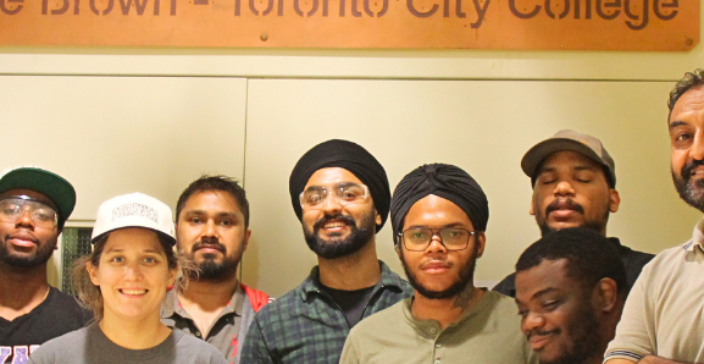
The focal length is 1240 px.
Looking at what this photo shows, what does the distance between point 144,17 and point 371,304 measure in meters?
1.45

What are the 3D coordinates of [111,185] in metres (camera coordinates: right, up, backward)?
(-0.82, -0.01, -4.21)

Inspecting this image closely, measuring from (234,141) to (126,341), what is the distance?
1.42 m

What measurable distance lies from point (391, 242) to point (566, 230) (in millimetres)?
972

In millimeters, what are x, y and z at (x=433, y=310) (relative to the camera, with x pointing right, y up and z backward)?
(204, -323, -3147)

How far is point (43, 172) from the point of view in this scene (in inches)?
147

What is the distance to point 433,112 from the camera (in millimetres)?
4263

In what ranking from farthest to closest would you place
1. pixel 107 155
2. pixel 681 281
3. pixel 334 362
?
pixel 107 155 > pixel 334 362 > pixel 681 281

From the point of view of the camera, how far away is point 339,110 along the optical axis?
426cm

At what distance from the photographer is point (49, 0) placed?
431cm

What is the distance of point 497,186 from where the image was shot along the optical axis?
4198mm

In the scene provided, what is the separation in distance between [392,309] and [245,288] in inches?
25.6

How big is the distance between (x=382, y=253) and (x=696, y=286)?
5.18 feet

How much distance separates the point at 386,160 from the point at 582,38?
785mm

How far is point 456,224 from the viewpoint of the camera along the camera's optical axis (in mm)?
3203

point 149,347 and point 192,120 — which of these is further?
point 192,120

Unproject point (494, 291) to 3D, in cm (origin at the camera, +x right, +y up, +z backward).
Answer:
(37, -29, -329)

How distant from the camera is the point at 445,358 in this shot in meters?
3.04

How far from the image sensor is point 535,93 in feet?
14.0

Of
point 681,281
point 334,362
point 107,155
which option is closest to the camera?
point 681,281

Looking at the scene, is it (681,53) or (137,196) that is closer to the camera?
(137,196)

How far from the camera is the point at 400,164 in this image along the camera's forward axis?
4.20 meters
